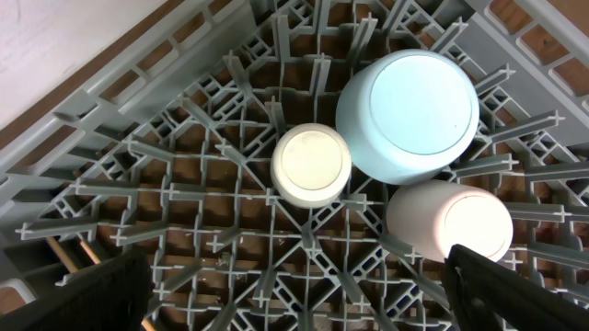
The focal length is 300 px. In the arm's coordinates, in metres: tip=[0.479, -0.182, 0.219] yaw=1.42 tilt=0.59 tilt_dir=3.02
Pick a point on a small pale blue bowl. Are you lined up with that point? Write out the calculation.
Small pale blue bowl: pixel (408, 102)
Where the gripper would land: (297, 231)
Error right in the image ≈ 0.086 m
Error up in the image ≈ 0.104 m
Image right, in the arm's axes = (cos(yaw), sin(yaw)) = (cos(1.42), sin(1.42)) = (0.150, 0.989)
Image up, in the arm's axes = (-sin(yaw), cos(yaw)) = (-0.989, 0.150)
Move = error right · image right + error up · image up = 0.086 · (0.150, 0.989) + 0.104 · (-0.989, 0.150) = (-0.090, 0.101) m
Goal = tip + move = (0.479, -0.182) + (-0.090, 0.101) = (0.389, -0.081) m
Distance to move = √((-0.090)² + 0.101²) = 0.135 m
Lined up (within 0.02 m)? 0.135 ≥ 0.02, so no
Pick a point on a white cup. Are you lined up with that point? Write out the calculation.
White cup: pixel (444, 214)
Where the gripper would land: (297, 231)
Error right in the image ≈ 0.109 m
Error up in the image ≈ 0.019 m
Image right, in the arm's axes = (cos(yaw), sin(yaw)) = (cos(1.42), sin(1.42)) = (0.150, 0.989)
Image up, in the arm's axes = (-sin(yaw), cos(yaw)) = (-0.989, 0.150)
Move = error right · image right + error up · image up = 0.109 · (0.150, 0.989) + 0.019 · (-0.989, 0.150) = (-0.002, 0.111) m
Goal = tip + move = (0.479, -0.182) + (-0.002, 0.111) = (0.477, -0.071) m
Distance to move = √((-0.002)² + 0.111²) = 0.111 m
Lined up (within 0.02 m)? 0.111 ≥ 0.02, so no
